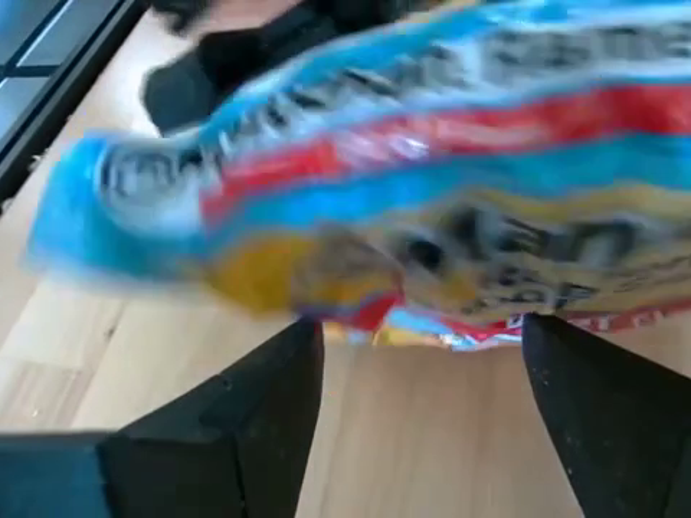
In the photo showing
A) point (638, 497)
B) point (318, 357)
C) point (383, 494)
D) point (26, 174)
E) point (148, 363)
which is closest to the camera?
point (638, 497)

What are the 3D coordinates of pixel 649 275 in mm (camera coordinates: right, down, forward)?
(52, 3, 76)

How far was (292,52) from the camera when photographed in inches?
5.39

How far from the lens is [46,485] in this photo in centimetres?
3.9

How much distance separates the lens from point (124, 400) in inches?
6.73

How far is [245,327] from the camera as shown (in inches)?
6.93

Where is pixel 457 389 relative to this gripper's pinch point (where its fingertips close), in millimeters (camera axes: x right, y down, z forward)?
(17, 23, 39)

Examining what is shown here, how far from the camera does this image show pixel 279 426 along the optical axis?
7.4 cm

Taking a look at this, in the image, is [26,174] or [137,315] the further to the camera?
[26,174]

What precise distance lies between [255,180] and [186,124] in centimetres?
8.3

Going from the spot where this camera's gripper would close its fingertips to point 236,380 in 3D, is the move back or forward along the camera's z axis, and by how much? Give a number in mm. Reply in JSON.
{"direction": "back", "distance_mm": 35}

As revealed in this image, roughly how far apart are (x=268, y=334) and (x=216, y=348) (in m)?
0.020

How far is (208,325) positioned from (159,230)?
10.9 cm

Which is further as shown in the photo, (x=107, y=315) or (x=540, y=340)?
(x=107, y=315)

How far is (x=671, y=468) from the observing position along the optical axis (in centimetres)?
5.9

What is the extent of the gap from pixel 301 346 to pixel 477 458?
8.1 cm

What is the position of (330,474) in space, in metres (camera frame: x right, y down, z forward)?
(-0.004, 0.065, 0.143)

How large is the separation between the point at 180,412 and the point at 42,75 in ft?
7.280

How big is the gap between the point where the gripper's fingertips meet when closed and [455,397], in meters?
0.049

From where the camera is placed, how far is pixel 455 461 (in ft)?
0.448

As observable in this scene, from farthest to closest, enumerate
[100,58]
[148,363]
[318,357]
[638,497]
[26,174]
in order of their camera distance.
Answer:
[100,58] → [26,174] → [148,363] → [318,357] → [638,497]

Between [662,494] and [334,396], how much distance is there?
106 millimetres

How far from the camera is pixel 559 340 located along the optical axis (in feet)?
0.288

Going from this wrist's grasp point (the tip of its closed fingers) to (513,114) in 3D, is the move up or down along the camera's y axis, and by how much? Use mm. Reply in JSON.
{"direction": "up", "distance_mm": 37}

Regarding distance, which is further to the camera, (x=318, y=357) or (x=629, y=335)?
(x=629, y=335)

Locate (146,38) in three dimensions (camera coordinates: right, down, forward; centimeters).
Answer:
(-12.4, -13.9, 30.2)

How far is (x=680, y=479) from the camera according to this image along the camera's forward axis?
57 mm
